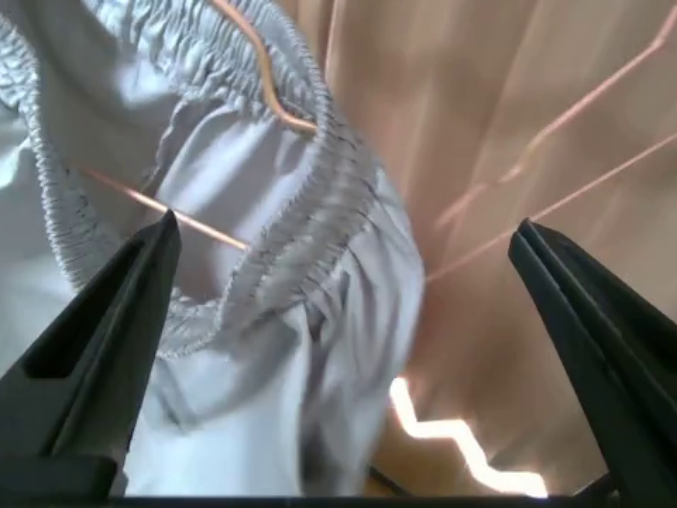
Question: Which one's further back, the point at 495,186 or the point at 632,170?
Answer: point at 495,186

Question: Say how far the point at 583,147 is from the point at 556,98. Use metres. Number only.
Answer: 0.066

Question: From this vantage point, how far off is the point at 556,98 in metres? Number only.
Answer: 0.506

Question: Can you tell how far the point at 532,27 is from the camera in metres? Number only.
Answer: 0.471

Question: Find the distance between the point at 531,120 and the camera. Use metres. Number only.
Answer: 0.533

